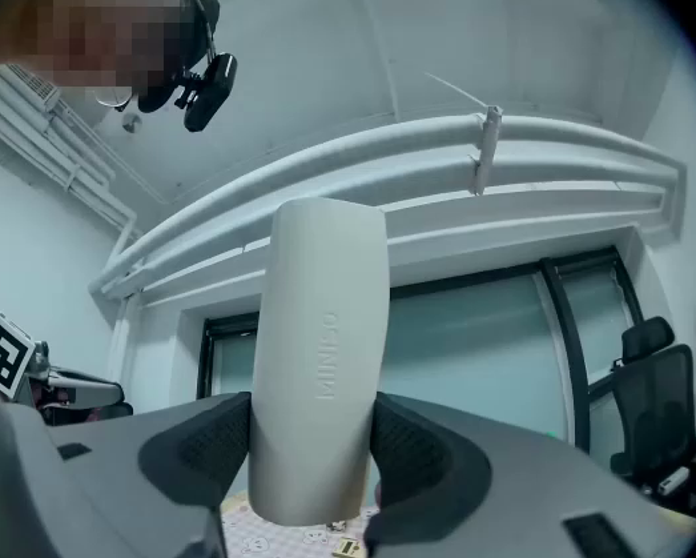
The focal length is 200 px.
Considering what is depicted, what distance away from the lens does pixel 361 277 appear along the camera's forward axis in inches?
3.56

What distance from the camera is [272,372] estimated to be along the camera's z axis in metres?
0.07

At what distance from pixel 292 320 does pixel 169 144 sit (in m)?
2.40

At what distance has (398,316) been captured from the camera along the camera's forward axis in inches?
48.23

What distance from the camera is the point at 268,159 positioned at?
164.2cm

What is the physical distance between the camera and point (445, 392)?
38.57 inches

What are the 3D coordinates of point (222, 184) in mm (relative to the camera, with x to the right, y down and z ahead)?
(-1212, -975, 1688)

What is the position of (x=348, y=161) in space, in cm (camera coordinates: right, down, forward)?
(0.9, -43.3, 70.0)

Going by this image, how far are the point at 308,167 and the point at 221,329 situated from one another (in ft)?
4.47

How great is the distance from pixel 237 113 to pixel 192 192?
1032 millimetres

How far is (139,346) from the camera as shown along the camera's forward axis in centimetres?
115.3

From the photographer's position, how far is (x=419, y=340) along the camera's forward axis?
3.729ft

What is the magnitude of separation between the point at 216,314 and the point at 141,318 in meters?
0.91

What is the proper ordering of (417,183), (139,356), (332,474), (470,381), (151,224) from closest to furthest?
(332,474)
(417,183)
(470,381)
(139,356)
(151,224)

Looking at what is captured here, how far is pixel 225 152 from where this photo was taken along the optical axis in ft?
5.06

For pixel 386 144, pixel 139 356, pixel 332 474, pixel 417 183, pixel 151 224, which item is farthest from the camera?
pixel 151 224

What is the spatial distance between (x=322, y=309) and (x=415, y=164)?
938 mm

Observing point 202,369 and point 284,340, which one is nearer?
point 284,340

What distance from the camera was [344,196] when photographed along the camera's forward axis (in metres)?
0.87

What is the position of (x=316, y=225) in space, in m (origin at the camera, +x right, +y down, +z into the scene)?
(-0.014, -0.024, 0.089)

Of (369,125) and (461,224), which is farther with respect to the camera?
(369,125)

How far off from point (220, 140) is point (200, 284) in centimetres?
134.1

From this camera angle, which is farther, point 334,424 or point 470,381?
point 470,381
